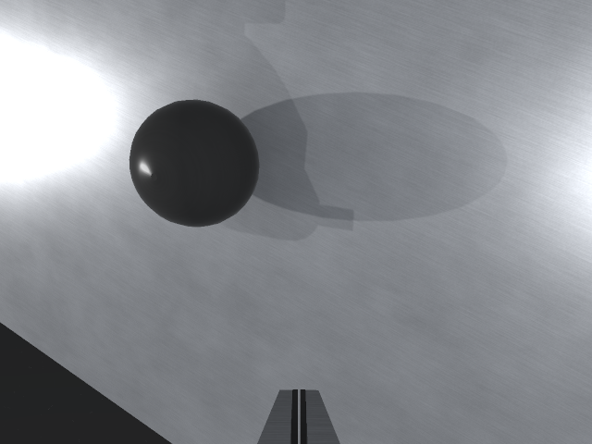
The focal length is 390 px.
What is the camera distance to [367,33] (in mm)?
190

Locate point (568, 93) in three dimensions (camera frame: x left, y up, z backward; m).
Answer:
(-0.117, 0.055, -0.168)

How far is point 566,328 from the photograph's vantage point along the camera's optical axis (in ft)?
0.65

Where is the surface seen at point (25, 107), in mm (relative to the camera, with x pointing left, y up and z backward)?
(202, 85, -291)

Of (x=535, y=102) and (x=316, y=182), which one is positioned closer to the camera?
(x=535, y=102)

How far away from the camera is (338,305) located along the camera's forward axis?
0.794 ft

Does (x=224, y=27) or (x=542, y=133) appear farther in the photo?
(x=224, y=27)

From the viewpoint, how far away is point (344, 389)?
26.0cm

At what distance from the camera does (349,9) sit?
19.0cm

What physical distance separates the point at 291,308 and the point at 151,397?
17.8 cm

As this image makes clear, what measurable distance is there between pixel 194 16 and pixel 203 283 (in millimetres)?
170

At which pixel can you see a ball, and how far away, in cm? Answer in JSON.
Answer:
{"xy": [194, 163], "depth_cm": 17.7}

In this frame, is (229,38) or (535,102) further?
(229,38)

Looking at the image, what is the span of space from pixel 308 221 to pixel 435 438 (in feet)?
0.52

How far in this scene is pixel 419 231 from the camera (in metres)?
0.21

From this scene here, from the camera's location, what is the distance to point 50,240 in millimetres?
327

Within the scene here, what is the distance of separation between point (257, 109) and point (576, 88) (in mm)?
152

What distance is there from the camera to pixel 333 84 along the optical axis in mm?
203
